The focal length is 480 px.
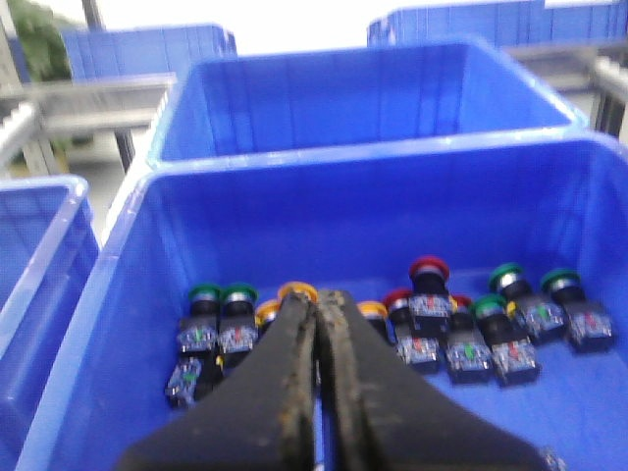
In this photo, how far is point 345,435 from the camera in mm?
69

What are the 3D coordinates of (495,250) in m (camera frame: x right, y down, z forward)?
(0.190, 0.037, 0.511)

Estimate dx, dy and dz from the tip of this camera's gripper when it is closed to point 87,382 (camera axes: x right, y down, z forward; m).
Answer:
(-0.127, 0.061, 0.157)

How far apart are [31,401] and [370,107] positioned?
0.554 m

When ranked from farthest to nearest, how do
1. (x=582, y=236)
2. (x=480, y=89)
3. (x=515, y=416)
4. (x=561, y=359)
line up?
1. (x=480, y=89)
2. (x=582, y=236)
3. (x=561, y=359)
4. (x=515, y=416)

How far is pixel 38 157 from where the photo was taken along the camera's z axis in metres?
1.170

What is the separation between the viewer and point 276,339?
88 millimetres

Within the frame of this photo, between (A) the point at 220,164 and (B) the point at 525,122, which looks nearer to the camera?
(A) the point at 220,164

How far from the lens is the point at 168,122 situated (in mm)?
520

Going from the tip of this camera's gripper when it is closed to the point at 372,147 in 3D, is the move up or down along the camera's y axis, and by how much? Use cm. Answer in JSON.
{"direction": "up", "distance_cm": 9.4}

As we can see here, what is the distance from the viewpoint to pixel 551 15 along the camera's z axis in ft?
3.926

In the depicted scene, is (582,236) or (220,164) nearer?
(220,164)

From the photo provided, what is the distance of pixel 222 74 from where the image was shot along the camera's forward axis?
0.669 metres

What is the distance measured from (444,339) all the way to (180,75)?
45.8 centimetres

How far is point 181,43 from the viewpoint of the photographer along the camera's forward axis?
1347 millimetres

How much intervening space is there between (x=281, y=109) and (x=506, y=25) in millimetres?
788

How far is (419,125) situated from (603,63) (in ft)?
1.659

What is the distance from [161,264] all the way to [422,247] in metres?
0.257

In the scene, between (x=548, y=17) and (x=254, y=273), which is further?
(x=548, y=17)

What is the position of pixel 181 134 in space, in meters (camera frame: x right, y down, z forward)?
(-0.152, -0.091, 0.550)

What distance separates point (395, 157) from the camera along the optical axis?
1.416 ft

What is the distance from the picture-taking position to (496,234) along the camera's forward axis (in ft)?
1.632

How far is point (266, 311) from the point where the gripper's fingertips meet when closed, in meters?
0.347

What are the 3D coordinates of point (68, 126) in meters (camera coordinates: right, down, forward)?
(-0.512, -0.185, 1.012)

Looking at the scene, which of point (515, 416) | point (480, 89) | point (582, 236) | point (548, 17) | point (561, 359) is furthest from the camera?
point (548, 17)

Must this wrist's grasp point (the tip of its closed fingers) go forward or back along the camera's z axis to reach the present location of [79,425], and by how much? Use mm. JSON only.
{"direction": "forward", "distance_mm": 143}

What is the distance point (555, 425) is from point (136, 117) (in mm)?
928
